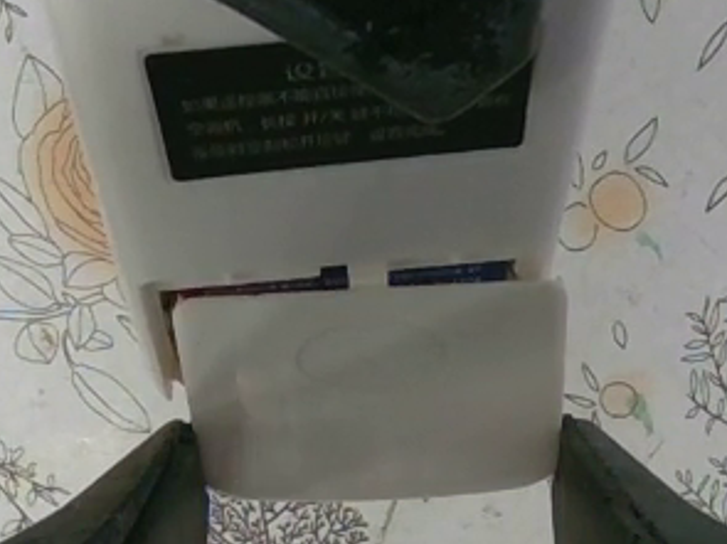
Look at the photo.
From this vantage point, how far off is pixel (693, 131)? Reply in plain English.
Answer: The camera sees pixel (693, 131) at a depth of 21.7 centimeters.
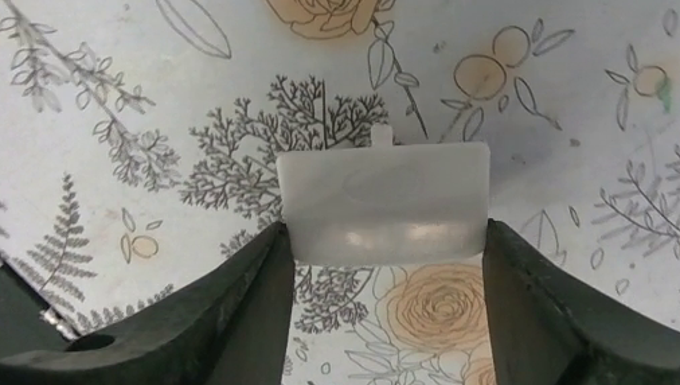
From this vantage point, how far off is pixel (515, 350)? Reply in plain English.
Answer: The camera sees pixel (515, 350) at a depth of 10.9 centimeters.
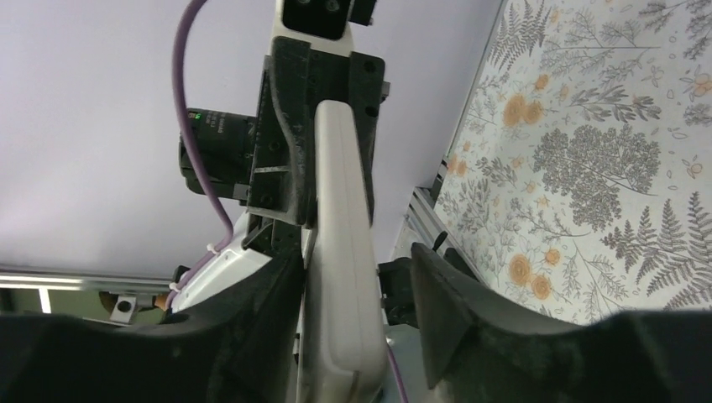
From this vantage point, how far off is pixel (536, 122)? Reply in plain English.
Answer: The camera sees pixel (536, 122) at a depth of 46.0 centimeters.
